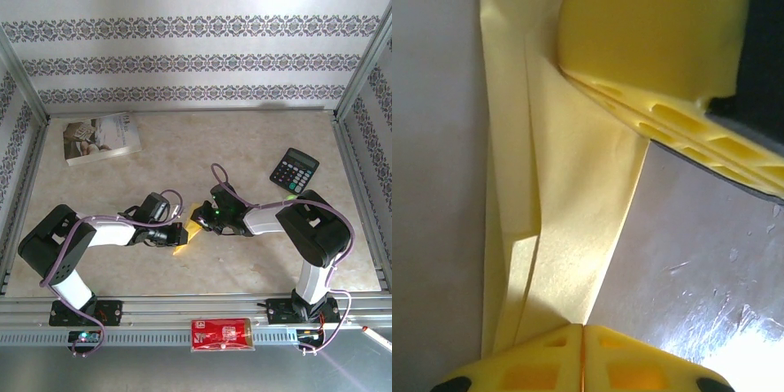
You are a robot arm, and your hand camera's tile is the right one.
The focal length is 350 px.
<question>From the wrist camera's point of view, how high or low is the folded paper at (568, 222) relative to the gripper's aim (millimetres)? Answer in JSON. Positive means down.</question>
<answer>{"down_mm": -32}</answer>
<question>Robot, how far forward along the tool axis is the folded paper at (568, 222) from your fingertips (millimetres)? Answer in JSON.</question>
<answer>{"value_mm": 8}</answer>
